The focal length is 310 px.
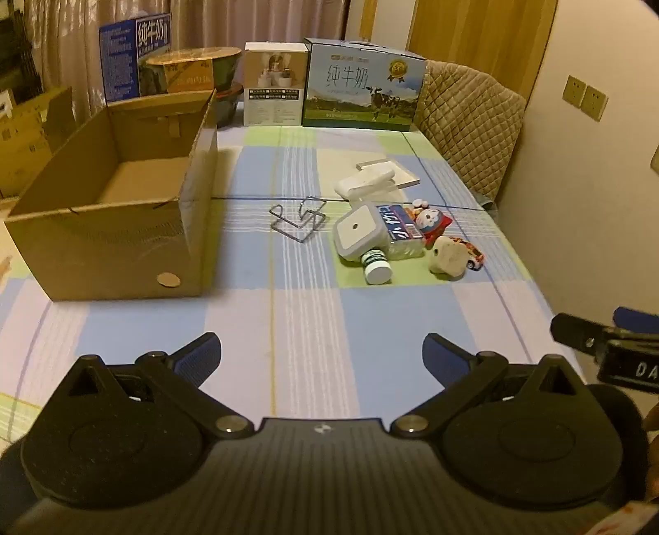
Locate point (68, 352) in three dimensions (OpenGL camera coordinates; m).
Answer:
(-0.273, -0.100, -0.235)

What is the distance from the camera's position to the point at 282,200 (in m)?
0.46

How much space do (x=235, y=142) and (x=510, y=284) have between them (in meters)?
0.56

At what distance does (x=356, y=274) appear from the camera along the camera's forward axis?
0.37 m

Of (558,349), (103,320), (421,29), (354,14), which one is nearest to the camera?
(103,320)

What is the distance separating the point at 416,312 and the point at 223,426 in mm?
309

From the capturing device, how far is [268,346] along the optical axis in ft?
0.95

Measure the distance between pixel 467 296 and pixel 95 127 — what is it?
61.9 cm

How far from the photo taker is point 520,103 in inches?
29.14

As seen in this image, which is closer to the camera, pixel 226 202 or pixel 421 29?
pixel 226 202

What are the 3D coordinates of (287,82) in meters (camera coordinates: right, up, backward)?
(-0.073, 0.379, -0.572)

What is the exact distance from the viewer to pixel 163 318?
0.29m

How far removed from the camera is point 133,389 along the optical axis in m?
0.08

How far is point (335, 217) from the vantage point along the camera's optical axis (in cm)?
44.1

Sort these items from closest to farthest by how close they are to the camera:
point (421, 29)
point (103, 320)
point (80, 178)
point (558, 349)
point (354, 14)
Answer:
point (103, 320), point (558, 349), point (80, 178), point (421, 29), point (354, 14)

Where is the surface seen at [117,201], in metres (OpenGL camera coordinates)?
(-0.329, 0.095, -0.409)

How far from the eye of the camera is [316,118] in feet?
2.12

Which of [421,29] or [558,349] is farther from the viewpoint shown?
[421,29]

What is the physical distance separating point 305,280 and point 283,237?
3.07 inches

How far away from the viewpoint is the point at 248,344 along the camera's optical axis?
0.941 feet

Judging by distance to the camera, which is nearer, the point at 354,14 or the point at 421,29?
the point at 421,29

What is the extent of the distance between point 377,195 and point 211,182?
0.27 metres

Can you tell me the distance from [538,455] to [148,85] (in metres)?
0.73
